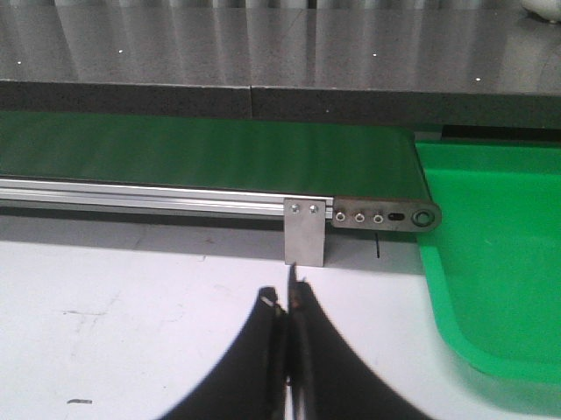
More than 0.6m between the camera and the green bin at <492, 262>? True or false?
False

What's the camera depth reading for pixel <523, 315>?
Close to 0.325m.

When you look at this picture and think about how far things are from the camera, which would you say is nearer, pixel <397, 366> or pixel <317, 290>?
Pixel <397, 366> is closer.

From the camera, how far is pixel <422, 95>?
I'd estimate 0.479m.

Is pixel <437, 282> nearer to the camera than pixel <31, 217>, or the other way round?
Closer: pixel <437, 282>

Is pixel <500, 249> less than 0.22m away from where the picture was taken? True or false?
False

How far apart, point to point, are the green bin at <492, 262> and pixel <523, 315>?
About 0.059m, straight-line.

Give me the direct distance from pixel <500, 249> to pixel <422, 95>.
Roughly 0.187m in a straight line.

